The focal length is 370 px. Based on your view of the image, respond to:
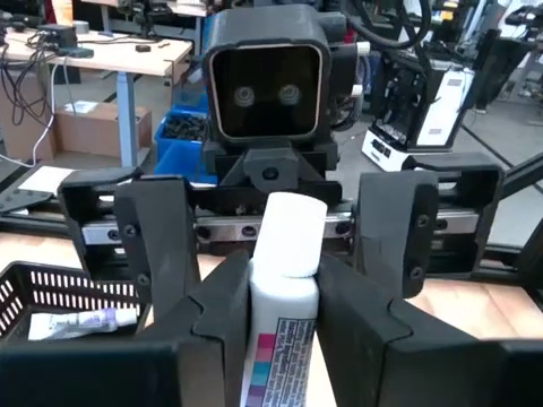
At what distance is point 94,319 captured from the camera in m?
0.341

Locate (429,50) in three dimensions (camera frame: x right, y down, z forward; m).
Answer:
(1.089, -1.063, 2.613)

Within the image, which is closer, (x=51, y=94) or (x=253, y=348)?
(x=253, y=348)

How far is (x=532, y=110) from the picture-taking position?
4822mm

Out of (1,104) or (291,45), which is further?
(1,104)

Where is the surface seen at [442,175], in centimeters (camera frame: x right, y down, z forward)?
(7.2, -1.2, 15.9)

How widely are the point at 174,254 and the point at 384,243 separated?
0.240 ft

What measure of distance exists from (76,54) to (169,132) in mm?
527

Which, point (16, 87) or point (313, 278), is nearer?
point (313, 278)

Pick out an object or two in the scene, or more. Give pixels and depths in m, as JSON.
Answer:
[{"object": "small white tube", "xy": [281, 305], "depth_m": 0.086}]

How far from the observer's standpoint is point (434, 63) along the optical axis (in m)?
2.436

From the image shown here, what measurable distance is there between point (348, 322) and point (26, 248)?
492 millimetres

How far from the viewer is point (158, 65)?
1571mm

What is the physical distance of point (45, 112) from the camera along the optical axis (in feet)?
5.503

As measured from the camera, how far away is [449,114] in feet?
8.618

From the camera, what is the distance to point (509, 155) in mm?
3283

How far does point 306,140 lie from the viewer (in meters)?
0.162

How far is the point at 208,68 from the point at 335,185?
0.230ft
